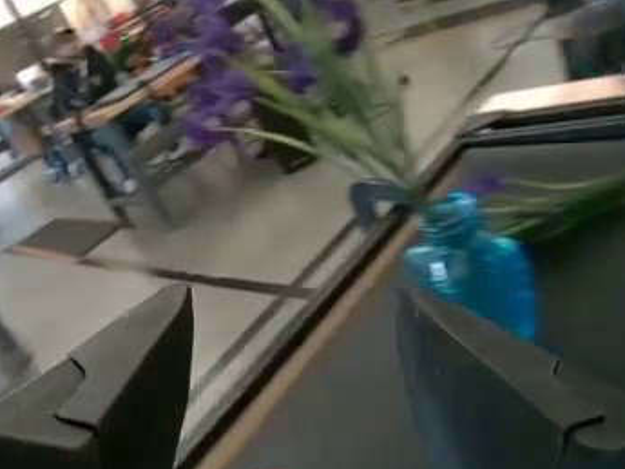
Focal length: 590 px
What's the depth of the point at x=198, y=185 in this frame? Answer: Around 4693 mm
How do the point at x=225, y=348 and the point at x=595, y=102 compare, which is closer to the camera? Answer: The point at x=595, y=102
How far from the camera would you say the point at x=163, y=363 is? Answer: Around 78 mm
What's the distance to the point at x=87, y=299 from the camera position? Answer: Around 3634 mm
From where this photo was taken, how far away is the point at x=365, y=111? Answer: Around 411 mm
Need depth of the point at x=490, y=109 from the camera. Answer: Around 905 mm
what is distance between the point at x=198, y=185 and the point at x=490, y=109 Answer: Around 3978 mm
